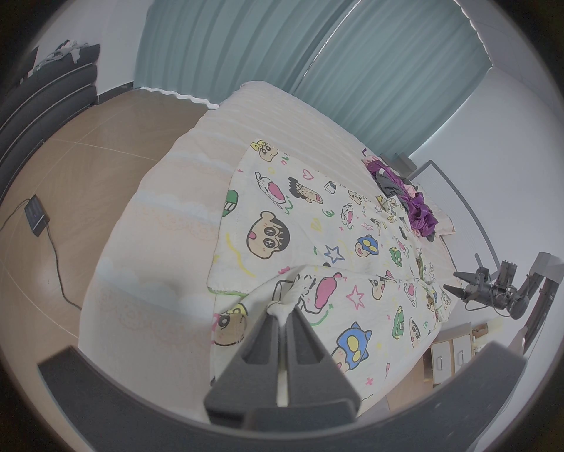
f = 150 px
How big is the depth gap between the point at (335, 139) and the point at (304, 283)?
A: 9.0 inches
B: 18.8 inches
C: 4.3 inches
B: 18.8 inches
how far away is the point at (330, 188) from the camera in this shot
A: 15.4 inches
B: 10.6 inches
B: 10.6 inches
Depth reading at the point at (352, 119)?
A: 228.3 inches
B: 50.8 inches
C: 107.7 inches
B: 50.8 inches
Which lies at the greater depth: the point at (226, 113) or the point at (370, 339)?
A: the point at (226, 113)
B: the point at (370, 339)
A: the point at (226, 113)
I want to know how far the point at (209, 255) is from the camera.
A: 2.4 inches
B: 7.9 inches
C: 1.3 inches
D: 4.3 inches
D: 4.3 inches
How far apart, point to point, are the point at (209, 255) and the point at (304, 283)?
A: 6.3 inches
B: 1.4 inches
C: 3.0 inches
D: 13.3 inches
C: 3.0 inches
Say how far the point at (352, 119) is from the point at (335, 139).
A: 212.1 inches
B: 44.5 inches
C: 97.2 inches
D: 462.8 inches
B: 44.5 inches
